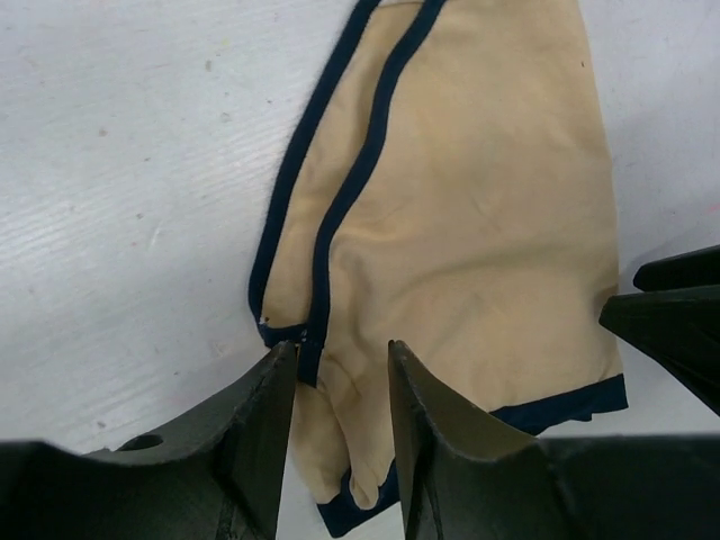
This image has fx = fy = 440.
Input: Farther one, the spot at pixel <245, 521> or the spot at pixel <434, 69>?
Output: spot at pixel <434, 69>
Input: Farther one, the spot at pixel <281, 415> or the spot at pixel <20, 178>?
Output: spot at pixel <20, 178>
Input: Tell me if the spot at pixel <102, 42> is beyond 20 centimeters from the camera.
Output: No
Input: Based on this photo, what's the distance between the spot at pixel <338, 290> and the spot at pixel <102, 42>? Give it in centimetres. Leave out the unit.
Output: 12.1
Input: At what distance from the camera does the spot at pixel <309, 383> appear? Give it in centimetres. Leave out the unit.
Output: 17.6
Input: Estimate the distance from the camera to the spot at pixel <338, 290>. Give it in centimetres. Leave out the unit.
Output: 17.9
